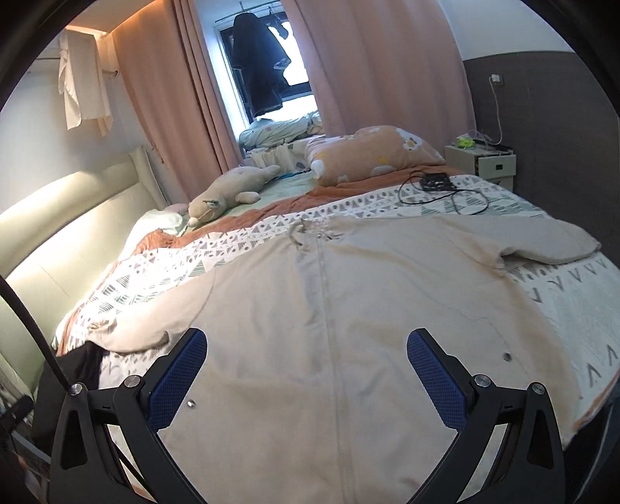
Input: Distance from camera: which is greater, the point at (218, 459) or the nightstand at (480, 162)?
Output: the nightstand at (480, 162)
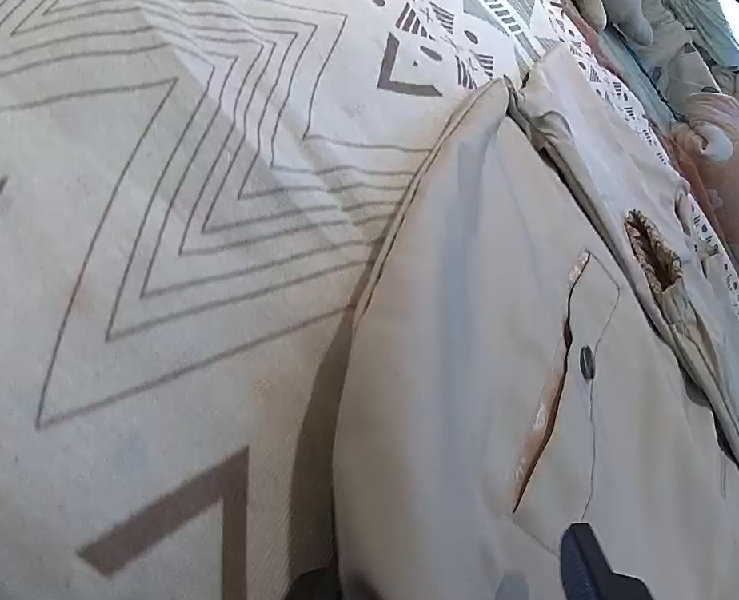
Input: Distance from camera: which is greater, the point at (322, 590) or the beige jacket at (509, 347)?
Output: the beige jacket at (509, 347)
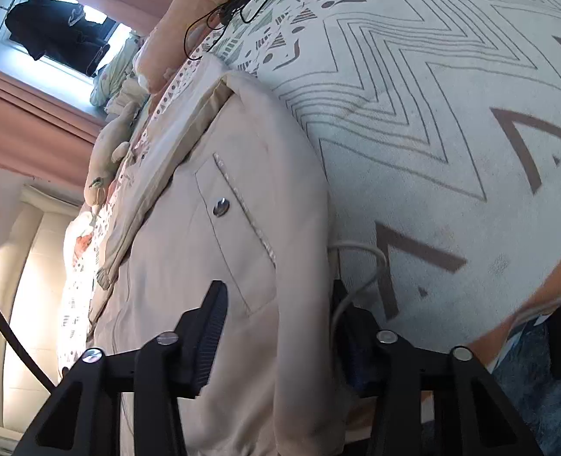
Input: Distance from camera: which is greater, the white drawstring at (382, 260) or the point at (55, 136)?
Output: the point at (55, 136)
